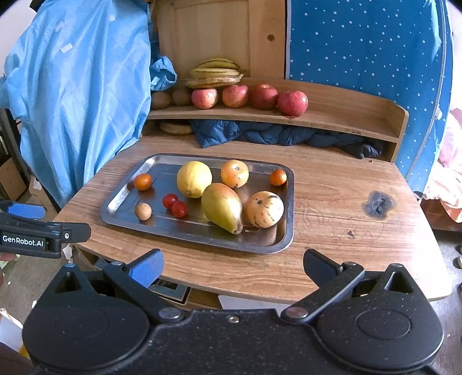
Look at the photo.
Getting the metal tray at (x=121, y=199) to the small tangerine means moving it which way on screen, right or left?
Answer: Right.
Toward the big lemon: must the speckled orange fruit at (x=264, y=209) shift left or right in the frame?
Answer: Left.
is the dark blue cloth at (x=274, y=134) closer to the camera than the pear or farther? one word please
Answer: Farther.
Is the speckled orange fruit at (x=264, y=209) too wide to fit in the gripper, which opens to 0.04 m? Answer yes or no.
Answer: Yes.
Seen from the wrist camera, is moving the speckled orange fruit at (x=264, y=209) toward the small brown round fruit at (x=143, y=211) a move to the right or to the left?
Answer: Left.
